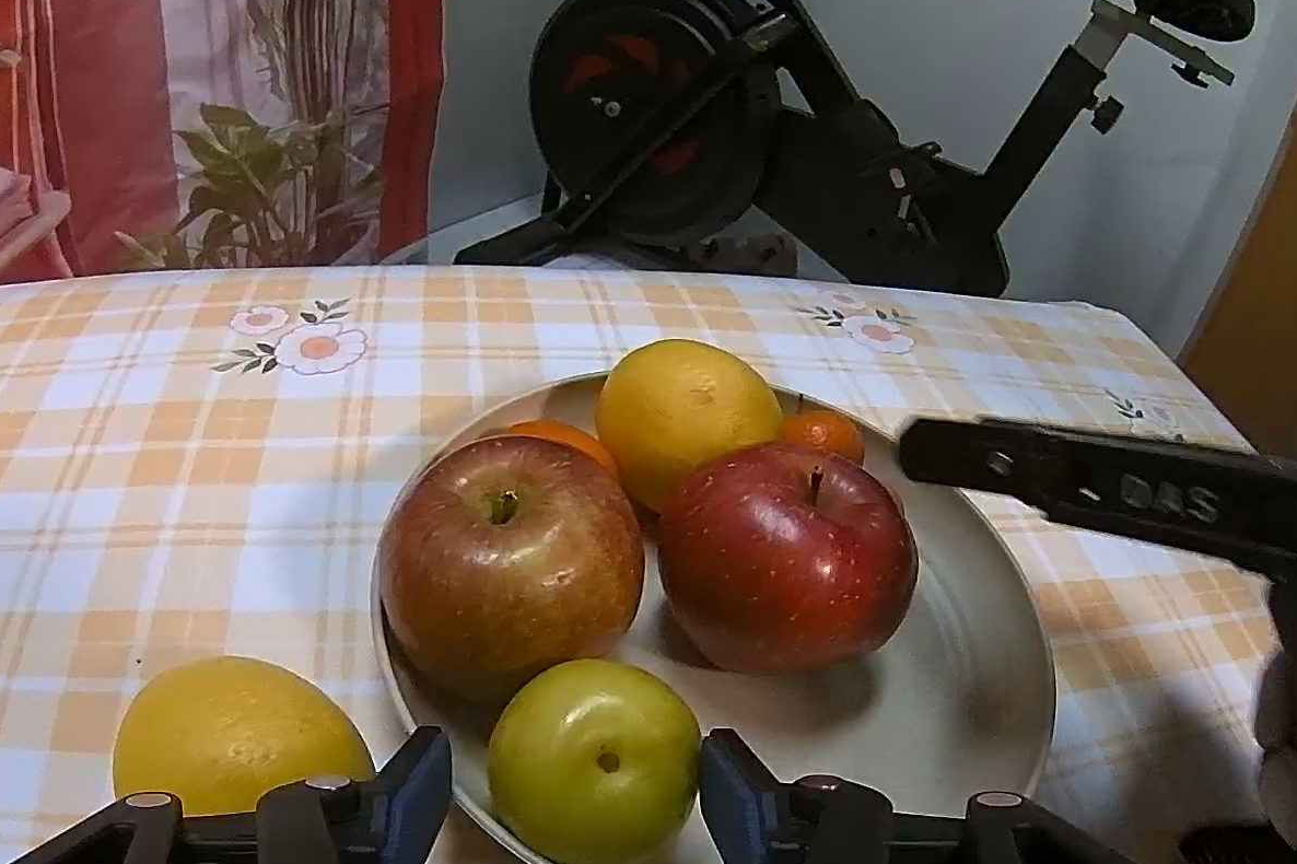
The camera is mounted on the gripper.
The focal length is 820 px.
If a hook dragged the yellow citrus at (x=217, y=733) horizontally until it lined up with the picture's centre, would it move right or left?
=> right
If you rotated the image a full 360 degrees, which side of the green fruit at (x=594, y=752) would the yellow citrus be on, right or left?
=> left
Of left or right, which half of the picture lacks the part of the beige plate at (x=946, y=713)?
=> left
